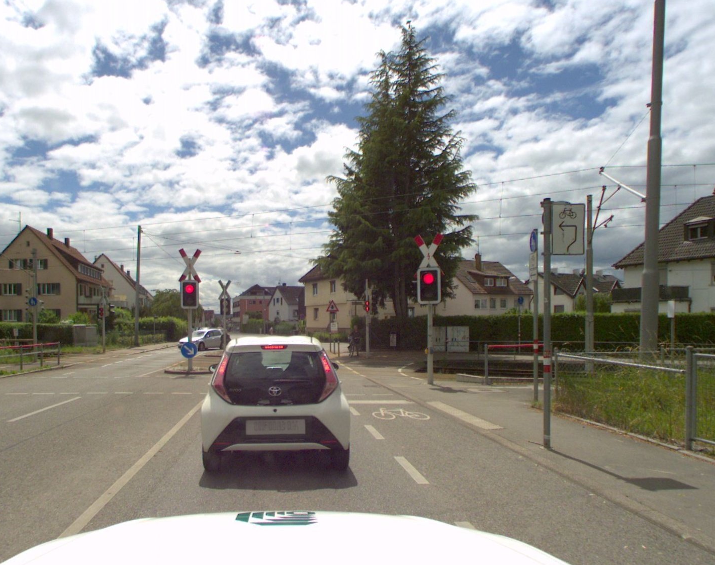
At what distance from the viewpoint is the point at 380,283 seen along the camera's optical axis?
90.4 ft

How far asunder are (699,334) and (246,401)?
26.1 metres

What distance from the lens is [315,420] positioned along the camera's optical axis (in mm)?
4998

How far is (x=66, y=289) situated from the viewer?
49.4 metres

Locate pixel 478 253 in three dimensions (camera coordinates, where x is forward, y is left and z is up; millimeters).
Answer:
(68775, -15050, 3518)

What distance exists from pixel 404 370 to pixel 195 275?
9046 mm

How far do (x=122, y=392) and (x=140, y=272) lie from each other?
30.2 m

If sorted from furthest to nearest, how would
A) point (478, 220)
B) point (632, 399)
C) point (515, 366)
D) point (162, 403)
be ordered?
1. point (478, 220)
2. point (515, 366)
3. point (162, 403)
4. point (632, 399)

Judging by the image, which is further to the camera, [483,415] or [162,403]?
[162,403]

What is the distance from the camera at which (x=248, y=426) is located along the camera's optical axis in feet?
15.5

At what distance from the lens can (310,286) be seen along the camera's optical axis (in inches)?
2263

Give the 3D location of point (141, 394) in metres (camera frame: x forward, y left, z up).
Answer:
(10.74, 5.18, -2.61)

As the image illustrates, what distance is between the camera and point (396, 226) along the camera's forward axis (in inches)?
1149

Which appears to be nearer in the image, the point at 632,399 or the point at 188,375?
the point at 632,399

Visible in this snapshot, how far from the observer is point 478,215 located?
94.6 ft

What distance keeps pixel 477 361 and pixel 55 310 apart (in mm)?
46651

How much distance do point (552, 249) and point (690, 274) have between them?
36620mm

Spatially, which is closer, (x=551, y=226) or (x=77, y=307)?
(x=551, y=226)

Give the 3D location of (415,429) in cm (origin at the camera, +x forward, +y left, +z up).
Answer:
(744, -81, -219)

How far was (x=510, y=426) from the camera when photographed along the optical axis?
773 centimetres

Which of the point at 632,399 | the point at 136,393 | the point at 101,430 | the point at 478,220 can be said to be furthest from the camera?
the point at 478,220

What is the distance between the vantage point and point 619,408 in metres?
7.85

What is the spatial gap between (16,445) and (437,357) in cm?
2112
